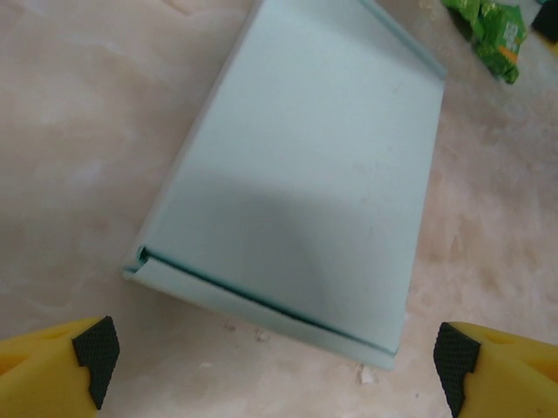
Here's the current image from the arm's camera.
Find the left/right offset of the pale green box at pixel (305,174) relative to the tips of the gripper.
About 0.010 metres to the right, I think.
